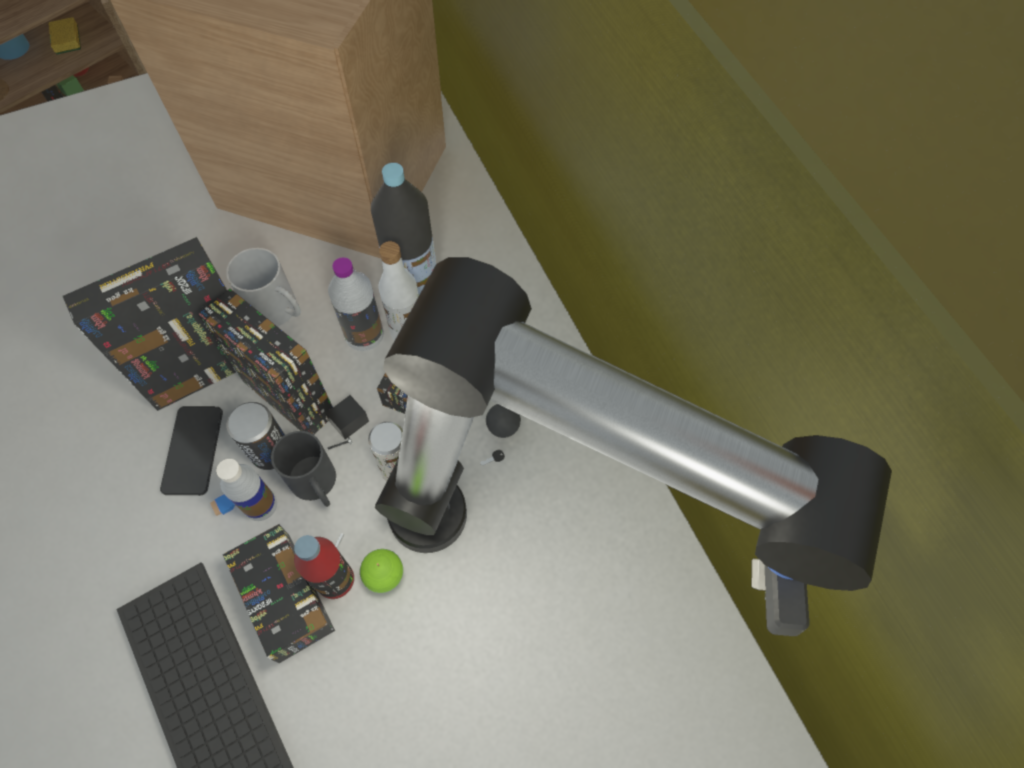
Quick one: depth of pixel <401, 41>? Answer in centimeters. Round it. 119 centimeters
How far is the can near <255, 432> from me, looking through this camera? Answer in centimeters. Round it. 112 centimeters
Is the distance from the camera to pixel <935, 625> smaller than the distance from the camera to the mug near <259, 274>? yes
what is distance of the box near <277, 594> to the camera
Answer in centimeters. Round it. 108 centimeters
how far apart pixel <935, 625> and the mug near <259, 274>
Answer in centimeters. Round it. 113 centimeters
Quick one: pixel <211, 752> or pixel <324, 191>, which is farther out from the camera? pixel <324, 191>
